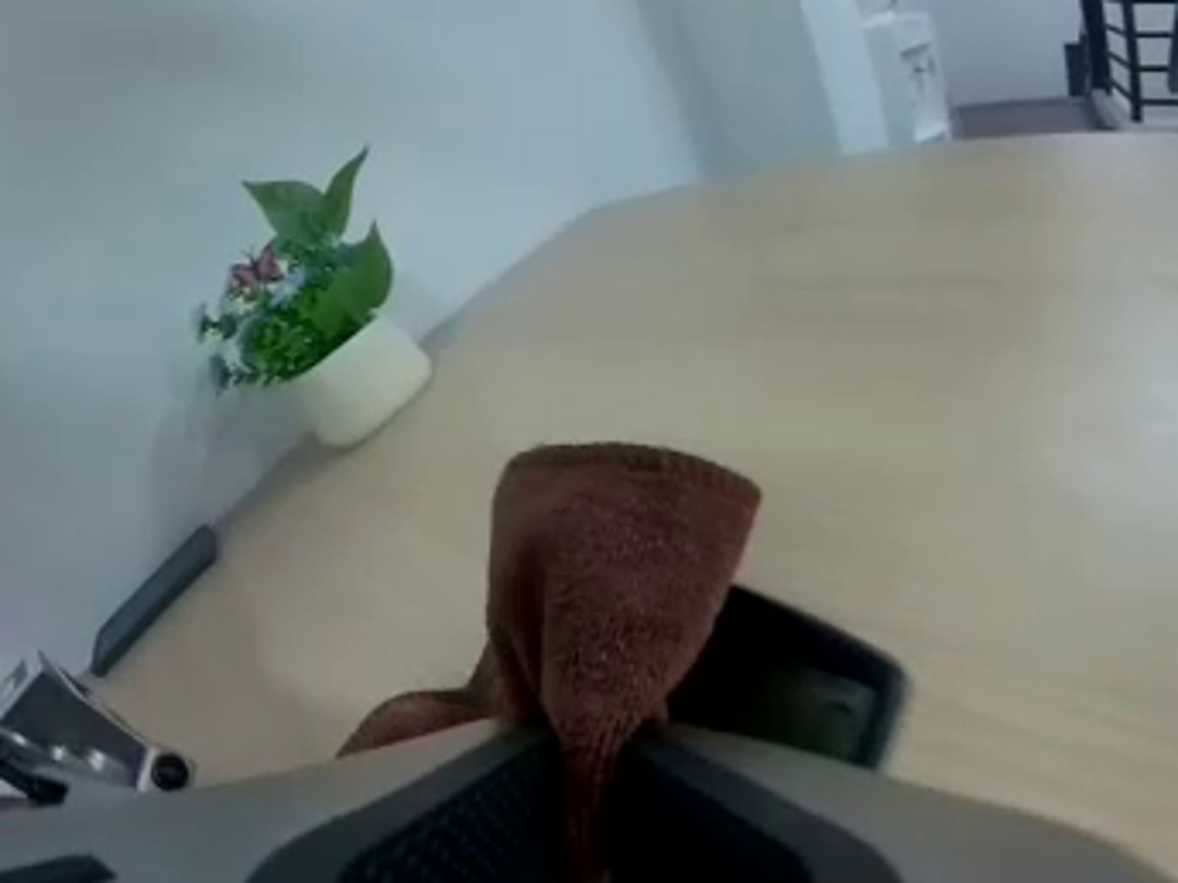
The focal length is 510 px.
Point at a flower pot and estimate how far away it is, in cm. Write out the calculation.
Position in the image: (374, 371)
Endpoints: (308, 425), (415, 345)
Apparent size = sqrt((415 - 308)^2 + (425 - 345)^2) = 134 px
Actual size: about 11.9 cm
Distance = focal length * actual size / apparent size = 510 * 11.9 / 134 = 45.3 cm
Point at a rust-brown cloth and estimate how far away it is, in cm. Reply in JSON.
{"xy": [618, 545], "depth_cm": 10.4}
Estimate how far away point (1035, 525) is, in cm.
14.3
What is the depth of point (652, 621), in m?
0.100
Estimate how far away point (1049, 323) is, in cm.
20.2
